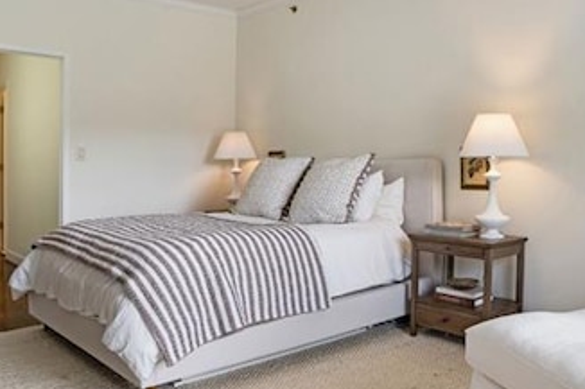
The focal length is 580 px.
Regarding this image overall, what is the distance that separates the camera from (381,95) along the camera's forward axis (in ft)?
14.1

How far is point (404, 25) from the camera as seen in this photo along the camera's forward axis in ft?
13.4

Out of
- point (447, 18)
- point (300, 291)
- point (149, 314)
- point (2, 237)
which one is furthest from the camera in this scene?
point (2, 237)

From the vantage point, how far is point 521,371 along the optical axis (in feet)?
5.90

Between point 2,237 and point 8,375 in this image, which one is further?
point 2,237

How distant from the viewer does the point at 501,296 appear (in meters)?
3.54

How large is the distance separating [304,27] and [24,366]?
3.27 m

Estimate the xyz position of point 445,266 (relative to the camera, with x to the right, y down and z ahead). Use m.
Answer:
(1.03, 0.47, 3.82)

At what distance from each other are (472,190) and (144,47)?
125 inches

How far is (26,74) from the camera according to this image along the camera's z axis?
6079 millimetres

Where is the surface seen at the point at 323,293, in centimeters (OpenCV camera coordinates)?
(18, 53, 318)

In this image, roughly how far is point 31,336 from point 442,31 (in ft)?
10.7

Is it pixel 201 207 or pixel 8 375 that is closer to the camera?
pixel 8 375

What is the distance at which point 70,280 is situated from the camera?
3.08m

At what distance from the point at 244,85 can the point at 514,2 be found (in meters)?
2.91

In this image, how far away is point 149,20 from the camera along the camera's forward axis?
523 cm

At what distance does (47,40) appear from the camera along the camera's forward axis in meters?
4.71

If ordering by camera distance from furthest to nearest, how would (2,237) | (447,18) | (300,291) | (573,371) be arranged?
(2,237) → (447,18) → (300,291) → (573,371)

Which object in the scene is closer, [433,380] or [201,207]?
[433,380]

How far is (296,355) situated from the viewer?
328 cm

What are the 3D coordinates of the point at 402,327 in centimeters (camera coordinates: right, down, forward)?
(72, 85, 372)

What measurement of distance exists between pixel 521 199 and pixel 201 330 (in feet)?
6.59

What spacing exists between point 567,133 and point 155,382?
98.7 inches
